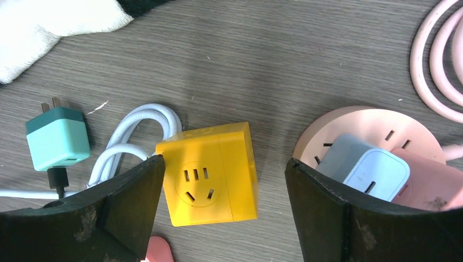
### Which way should the camera turn, left or right, for the teal charger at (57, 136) to leave the frame before whatever is at the centre of the current view does?
Right.

### Sweeping a vertical line from the image's left edge toward its right, would it reach the yellow cube socket adapter before the teal charger?
No.

